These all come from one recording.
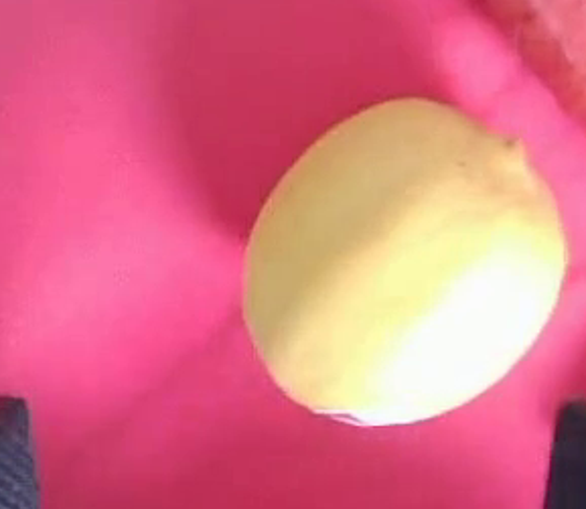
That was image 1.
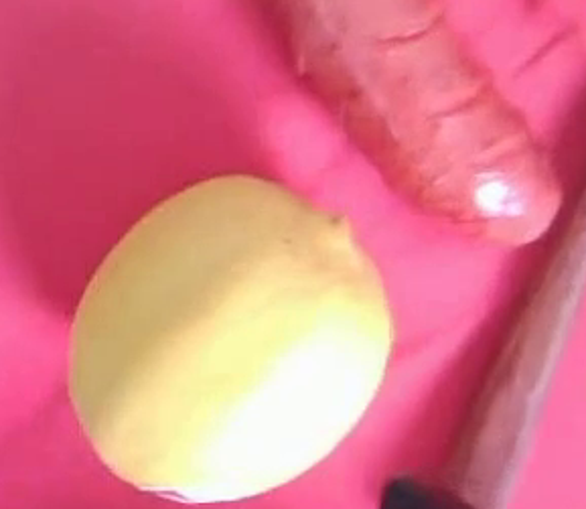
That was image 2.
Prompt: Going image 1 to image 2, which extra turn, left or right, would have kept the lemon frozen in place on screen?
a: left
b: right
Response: a: left

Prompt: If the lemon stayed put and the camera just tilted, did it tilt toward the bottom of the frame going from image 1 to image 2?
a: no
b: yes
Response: a: no

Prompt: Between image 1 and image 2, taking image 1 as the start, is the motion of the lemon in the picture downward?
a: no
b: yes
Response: b: yes

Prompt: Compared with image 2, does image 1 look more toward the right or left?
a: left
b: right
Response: a: left

